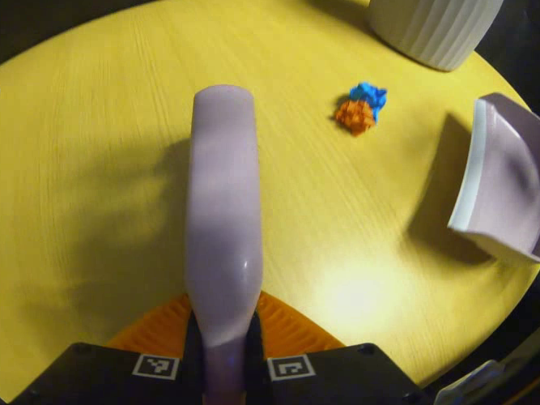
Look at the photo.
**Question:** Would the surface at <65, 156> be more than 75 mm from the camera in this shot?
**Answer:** yes

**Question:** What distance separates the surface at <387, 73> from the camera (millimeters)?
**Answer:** Its depth is about 255 mm.

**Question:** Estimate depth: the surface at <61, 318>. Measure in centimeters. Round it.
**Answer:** Estimated at 13 cm.

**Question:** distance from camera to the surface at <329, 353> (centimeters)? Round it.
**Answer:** About 8 cm from the camera.

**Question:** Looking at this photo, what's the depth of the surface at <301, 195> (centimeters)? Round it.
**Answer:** It's about 19 cm away.

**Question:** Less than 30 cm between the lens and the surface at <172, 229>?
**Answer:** yes

